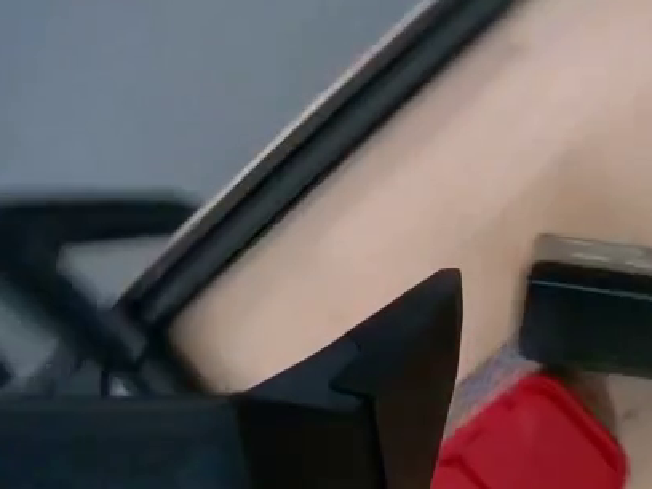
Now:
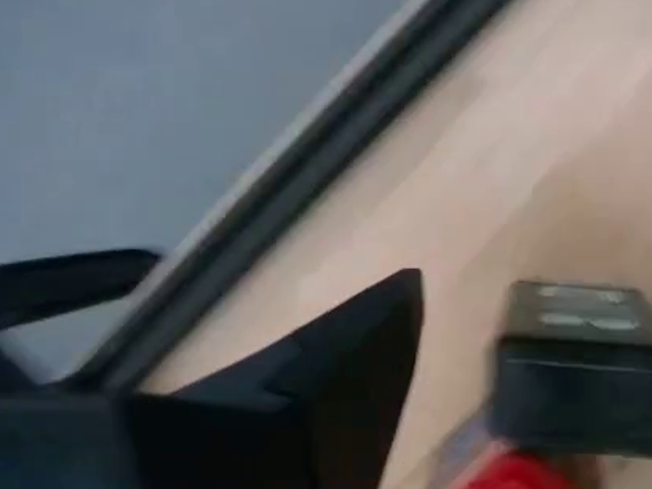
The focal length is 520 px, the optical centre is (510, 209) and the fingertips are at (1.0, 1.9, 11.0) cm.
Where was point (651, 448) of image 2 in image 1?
out of view
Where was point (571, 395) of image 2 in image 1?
[593, 321]
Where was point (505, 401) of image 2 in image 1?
[534, 327]
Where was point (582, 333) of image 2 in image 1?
[610, 266]
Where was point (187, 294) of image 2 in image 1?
[219, 238]
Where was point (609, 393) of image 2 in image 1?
[625, 325]
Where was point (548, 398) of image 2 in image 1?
[573, 323]
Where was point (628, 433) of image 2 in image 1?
[639, 358]
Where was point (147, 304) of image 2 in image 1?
[183, 244]
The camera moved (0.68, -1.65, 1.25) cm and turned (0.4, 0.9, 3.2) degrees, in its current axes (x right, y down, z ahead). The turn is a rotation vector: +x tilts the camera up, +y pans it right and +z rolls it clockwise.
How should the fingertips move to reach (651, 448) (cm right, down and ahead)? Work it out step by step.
Match in image 1: out of view, so can't triangulate
Depth by eye ≈ 13.7 cm
Right of the camera = (x - centre x) · depth / focal length = (651 - 510) · 13.7 / 520 = 3.7 cm
Down from the camera = (y - centre y) · depth / focal length = (448 - 209) · 13.7 / 520 = 6.3 cm
Offset = (right, down, depth) - fingertips = (3.7, 6.3, 13.7) - (1.0, 1.9, 11.0) = (2.7, 4.4, 2.7) cm
Between the fingers? no
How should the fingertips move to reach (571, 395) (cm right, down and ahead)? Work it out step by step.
Match in image 1: (593, 321)
Lens distortion: small
Without the rotation = (593, 321) rotated by (-0.4, -0.9, -3.2) degrees = (591, 320)
Parallax in y = 320 - 395 = -75 px
Pixels from centre = 320 - 209 = 111 px
Depth = (focal length · move down - pixels from centre · move ahead) / parallax = (520 · (-1.65) - 111 · 1.25) / (-75) = (-858 - 138.75) / (-75) = -996.75 / (-75) = 13.3 cm
Right of the camera = (x - centre x) · depth / focal length = (571 - 510) · 13.3 / 520 = 1.6 cm
Down from the camera = (y - centre y) · depth / focal length = (395 - 209) · 13.3 / 520 = 4.8 cm
Offset = (right, down, depth) - fingertips = (1.6, 4.8, 13.3) - (1.0, 1.9, 11.0) = (0.6, 2.9, 2.3) cm
Between the fingers? no
